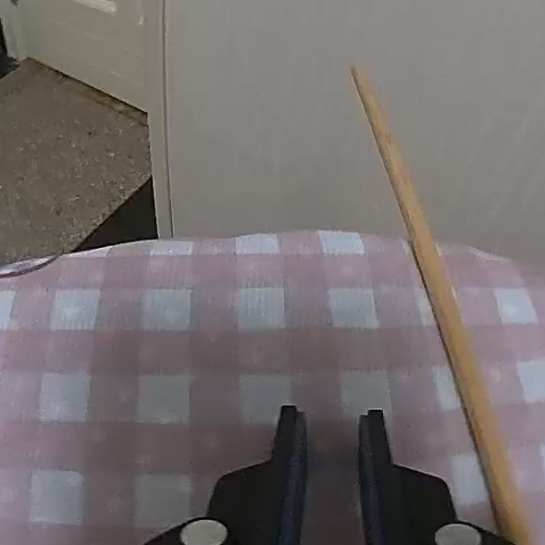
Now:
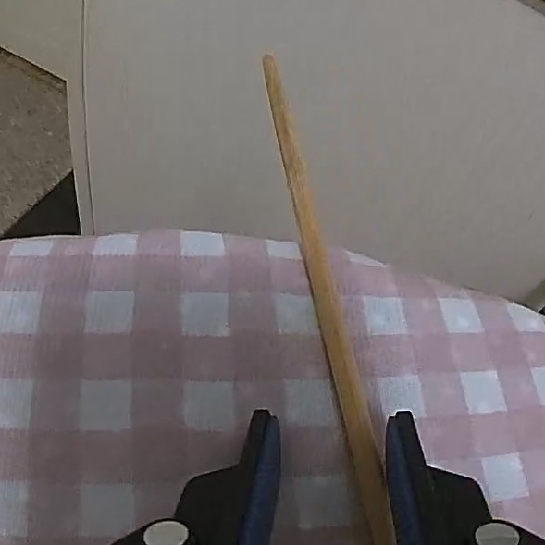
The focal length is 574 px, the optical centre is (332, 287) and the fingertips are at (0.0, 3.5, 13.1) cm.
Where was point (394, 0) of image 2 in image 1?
[472, 7]
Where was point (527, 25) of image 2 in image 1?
out of view
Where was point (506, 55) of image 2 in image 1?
out of view
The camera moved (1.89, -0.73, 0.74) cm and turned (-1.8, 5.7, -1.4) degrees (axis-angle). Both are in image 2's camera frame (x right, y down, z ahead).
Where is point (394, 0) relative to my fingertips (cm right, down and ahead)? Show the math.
Same point in image 1: (472, 7)
Lens distortion: too large to triangulate
Estimated depth ≈ 23.2 cm
Right of the camera ≈ 2.8 cm
Down from the camera ≈ -12.8 cm
From the fingertips = (right, down, depth) - fingertips = (2.8, -12.8, 23.2) - (0.0, 3.5, 13.1) = (2.8, -16.3, 10.1) cm
Is that point where the fingertips would close? no
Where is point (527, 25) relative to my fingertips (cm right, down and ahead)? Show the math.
Same point in image 1: out of view, so can't triangulate
Estimated depth ≈ 21.3 cm
Right of the camera ≈ 8.2 cm
Down from the camera ≈ -11.0 cm
From the fingertips = (right, down, depth) - fingertips = (8.2, -11.0, 21.3) - (0.0, 3.5, 13.1) = (8.2, -14.5, 8.2) cm
Is that point where the fingertips would close? no
